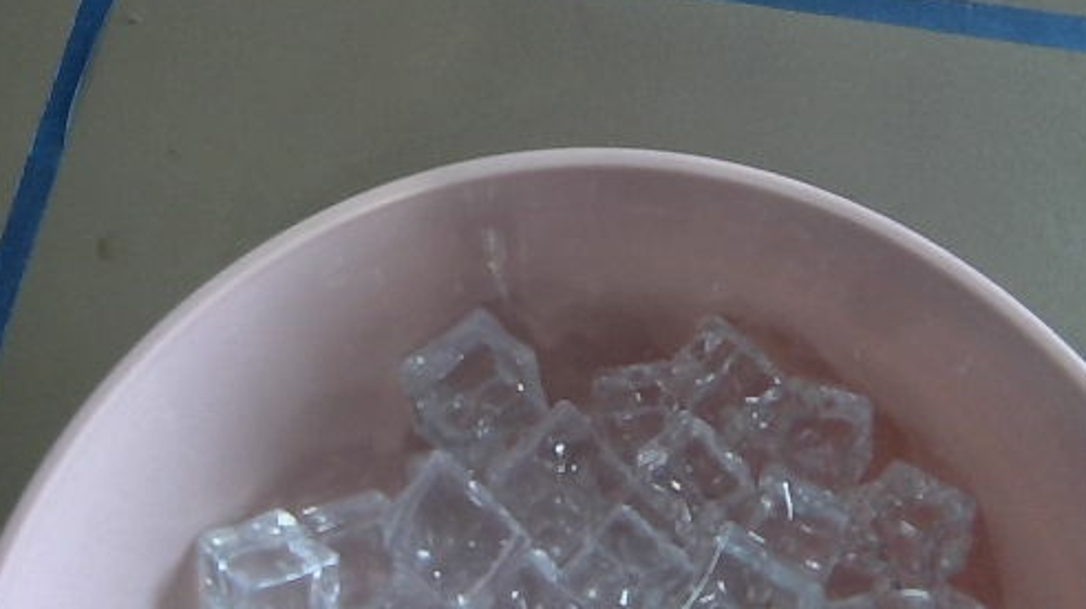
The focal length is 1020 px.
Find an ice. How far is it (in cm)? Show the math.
Location: (471, 382)
Opposite edges: (420, 429), (530, 352)
Span in pixels = √((530 − 420)² + (429 − 352)²) = 134 px
True span ≈ 2.9 cm
Depth = focal length × true span / span in pixels = 1020 × 2.9 / 134 = 22.1 cm
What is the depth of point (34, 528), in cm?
16.4
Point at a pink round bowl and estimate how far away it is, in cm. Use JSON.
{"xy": [259, 400], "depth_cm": 19.9}
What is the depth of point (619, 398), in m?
0.221
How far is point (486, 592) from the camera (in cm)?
20.5
